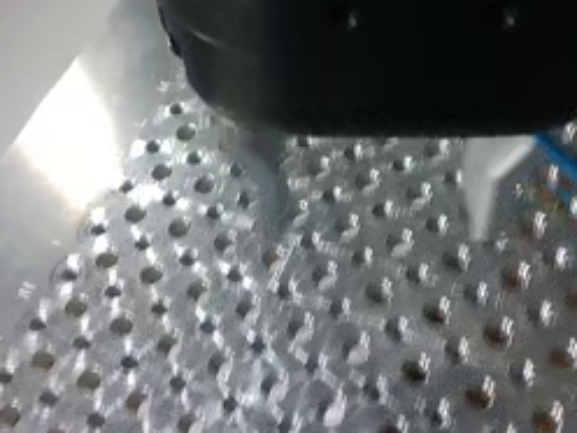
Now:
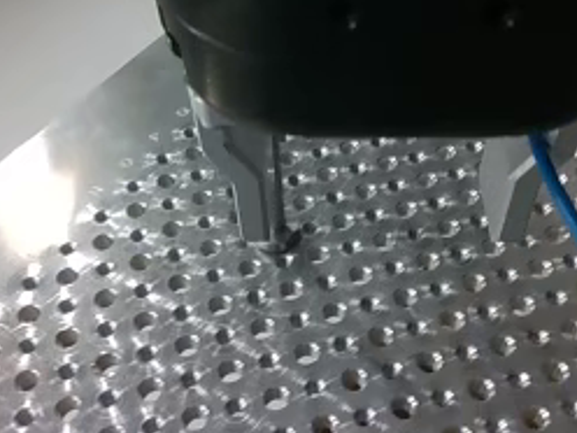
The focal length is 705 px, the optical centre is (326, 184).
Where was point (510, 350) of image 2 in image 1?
out of view
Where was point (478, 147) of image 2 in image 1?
out of view
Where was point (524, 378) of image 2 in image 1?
out of view
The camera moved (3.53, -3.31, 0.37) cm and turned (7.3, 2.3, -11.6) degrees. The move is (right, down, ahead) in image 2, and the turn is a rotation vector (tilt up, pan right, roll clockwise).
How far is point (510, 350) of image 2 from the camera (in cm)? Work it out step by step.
Same point in image 1: out of view, so can't triangulate
Depth by eye ≈ 26.1 cm
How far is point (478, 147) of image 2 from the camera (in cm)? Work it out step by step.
Same point in image 1: out of view, so can't triangulate
Depth by eye ≈ 32.8 cm
